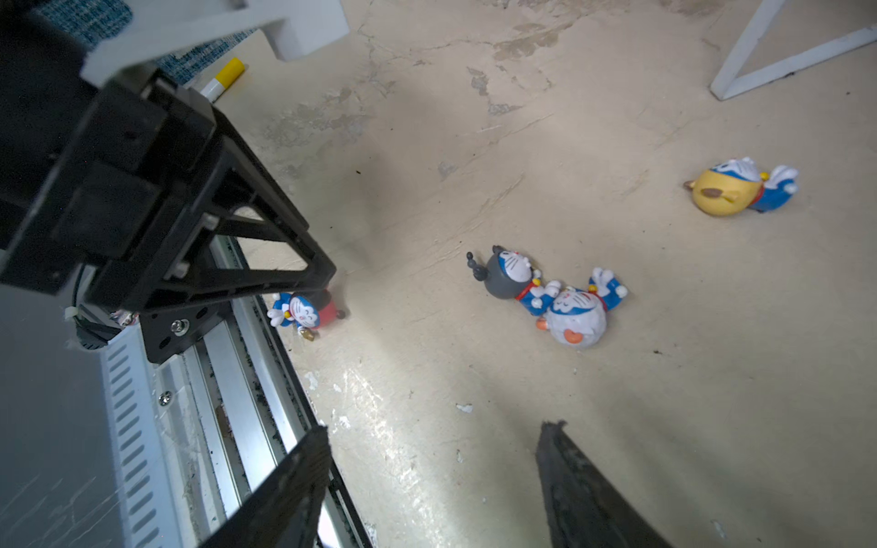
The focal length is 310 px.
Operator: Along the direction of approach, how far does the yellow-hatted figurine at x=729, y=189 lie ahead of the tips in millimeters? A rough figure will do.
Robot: approx. 108 millimeters
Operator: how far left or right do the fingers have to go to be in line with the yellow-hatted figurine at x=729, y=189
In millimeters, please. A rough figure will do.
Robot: right: 165 millimeters
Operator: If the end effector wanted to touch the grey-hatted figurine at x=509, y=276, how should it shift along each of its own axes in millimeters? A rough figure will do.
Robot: right: 46 millimeters, up: 3 millimeters, forward: 96 millimeters
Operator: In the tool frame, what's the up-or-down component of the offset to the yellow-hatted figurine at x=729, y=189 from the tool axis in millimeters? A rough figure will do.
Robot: up: 48 millimeters
